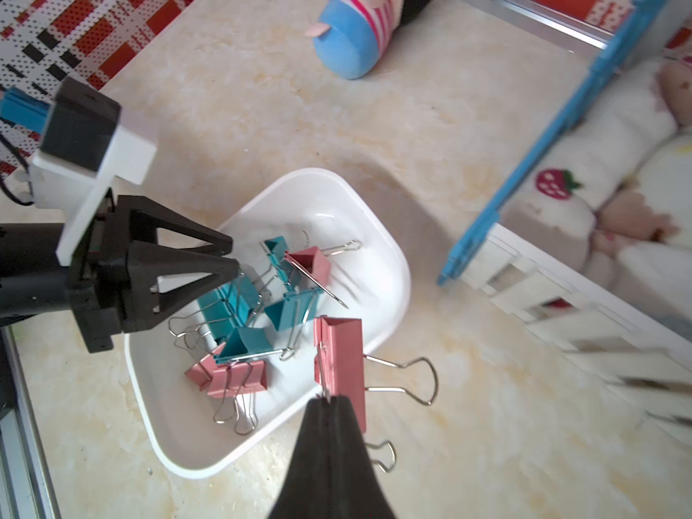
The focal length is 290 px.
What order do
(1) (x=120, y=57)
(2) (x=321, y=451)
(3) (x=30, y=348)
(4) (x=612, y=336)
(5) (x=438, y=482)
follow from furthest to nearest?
1. (1) (x=120, y=57)
2. (3) (x=30, y=348)
3. (5) (x=438, y=482)
4. (4) (x=612, y=336)
5. (2) (x=321, y=451)

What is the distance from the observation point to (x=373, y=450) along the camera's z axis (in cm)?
25.3

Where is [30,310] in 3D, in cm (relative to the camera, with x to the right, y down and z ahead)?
(-20.3, 3.1, 17.1)

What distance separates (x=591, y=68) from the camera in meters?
0.21

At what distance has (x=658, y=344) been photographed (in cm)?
15.8

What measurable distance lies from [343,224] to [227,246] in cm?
12.1

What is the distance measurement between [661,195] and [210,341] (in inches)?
15.86

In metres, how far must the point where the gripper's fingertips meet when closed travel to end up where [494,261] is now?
0.16

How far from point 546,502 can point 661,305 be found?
15.1 cm

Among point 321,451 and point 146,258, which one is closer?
point 321,451

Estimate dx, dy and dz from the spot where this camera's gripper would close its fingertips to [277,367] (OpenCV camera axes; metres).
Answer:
(-0.062, 0.050, 0.188)

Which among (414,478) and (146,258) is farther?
(414,478)

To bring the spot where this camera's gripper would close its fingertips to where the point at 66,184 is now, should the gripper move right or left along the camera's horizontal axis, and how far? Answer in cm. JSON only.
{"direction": "left", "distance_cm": 14.5}

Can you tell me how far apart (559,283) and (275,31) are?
47.9cm

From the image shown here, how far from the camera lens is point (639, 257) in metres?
0.22

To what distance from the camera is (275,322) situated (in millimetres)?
246

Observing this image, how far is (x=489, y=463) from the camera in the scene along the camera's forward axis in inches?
9.36

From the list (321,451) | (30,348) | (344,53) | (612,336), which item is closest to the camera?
(321,451)

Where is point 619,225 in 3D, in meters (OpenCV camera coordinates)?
(0.213, -0.025, 0.243)

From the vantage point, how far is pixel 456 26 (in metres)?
0.36

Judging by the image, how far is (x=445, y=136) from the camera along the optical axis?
32.6 centimetres

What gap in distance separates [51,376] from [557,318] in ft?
1.74

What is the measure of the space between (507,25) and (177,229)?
16.50 inches

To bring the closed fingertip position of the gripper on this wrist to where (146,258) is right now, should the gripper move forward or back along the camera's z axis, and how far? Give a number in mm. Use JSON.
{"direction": "forward", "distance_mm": 85}

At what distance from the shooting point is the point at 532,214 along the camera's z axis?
22.5cm

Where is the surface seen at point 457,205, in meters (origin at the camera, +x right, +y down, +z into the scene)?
(0.111, -0.051, 0.301)

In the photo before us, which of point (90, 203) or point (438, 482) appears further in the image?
point (438, 482)
